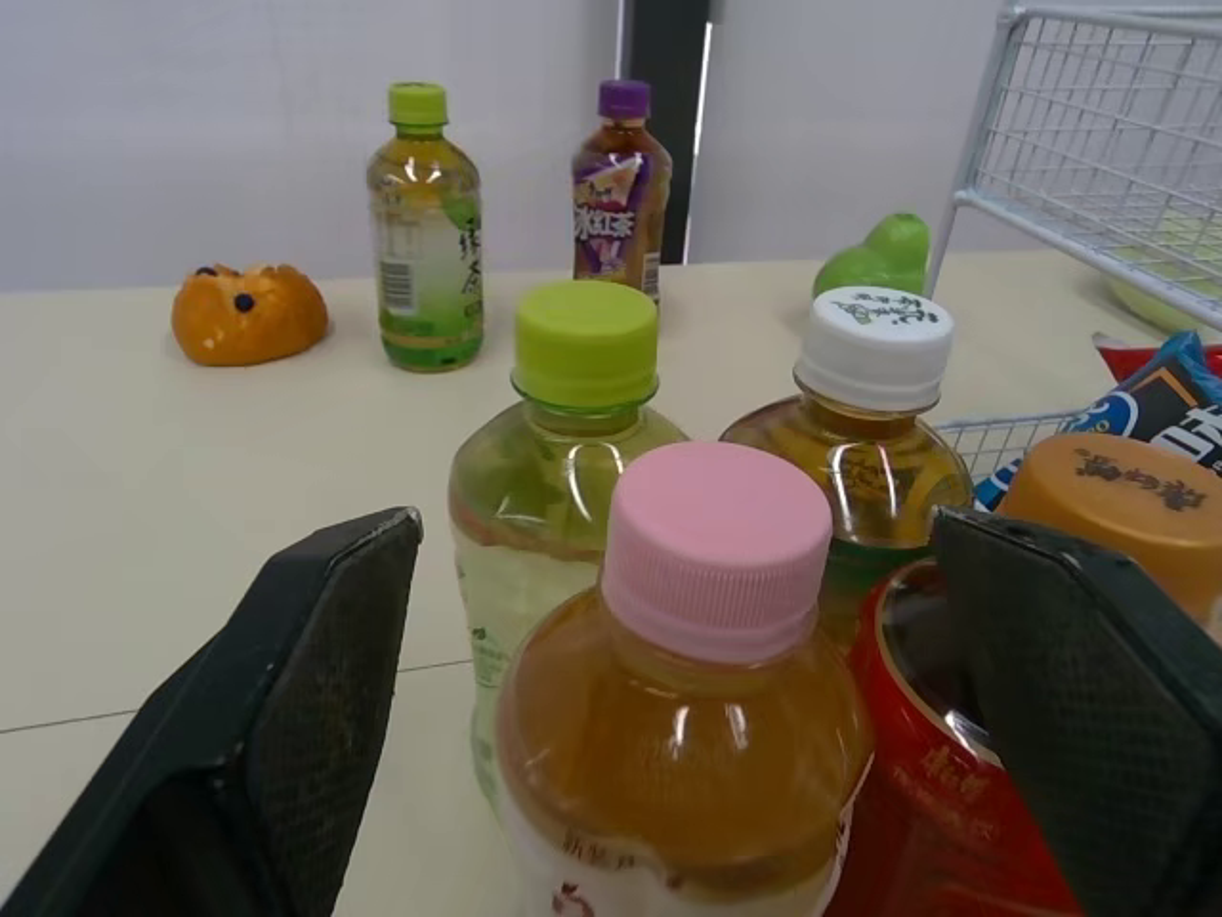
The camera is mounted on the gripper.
[request] To spot the yellow bottle located at (875, 348) near the beginning of an edge-to-edge sweep of the photo, should the sweep begin at the left or right edge?
[reply] Right
[request] In a top-to-bottom list of what's in the photo, would the yellow bottle located at (875, 348) be placed ahead of the purple-capped bottle located at (621, 167)?
[reply] No
[request] When adding a border on one side to centre the green-capped bottle located at (422, 180), which side gets the border, left or right?
[reply] Left
[request] Which word wrongly describes where the purple-capped bottle located at (621, 167) is relative to the yellow bottle located at (875, 348), left or right?
[reply] Right
[request] Seen from the camera, does reaching the purple-capped bottle located at (621, 167) from its right put the hand between the green-capped bottle located at (422, 180) and the purple-capped bottle located at (621, 167)?
[reply] No
[request] Towing the green-capped bottle located at (422, 180) and the yellow bottle located at (875, 348) away from the lens together, is the green-capped bottle located at (422, 180) the trailing one?
[reply] No
